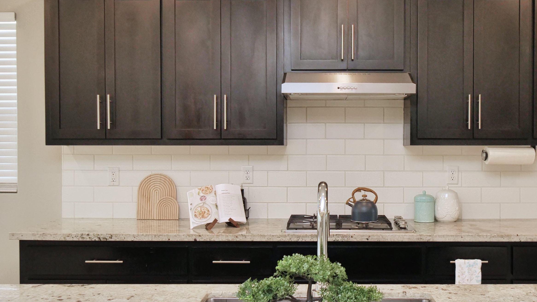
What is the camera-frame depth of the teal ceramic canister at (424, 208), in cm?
364.6
